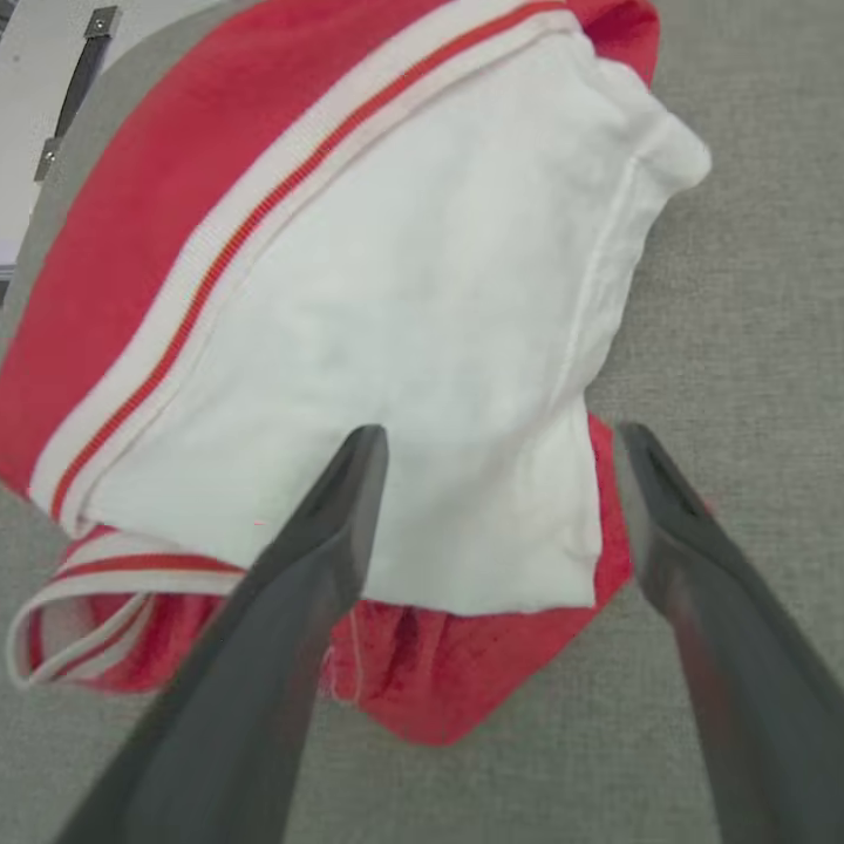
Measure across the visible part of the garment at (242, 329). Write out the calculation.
Actual size ≈ 12.7 cm
Opposite edges: (32, 299), (588, 379)
Size in pixels = √((588 - 32)² + (379 - 299)²) = 562 px
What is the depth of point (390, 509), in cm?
11.5
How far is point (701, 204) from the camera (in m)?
0.173
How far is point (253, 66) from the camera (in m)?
0.119
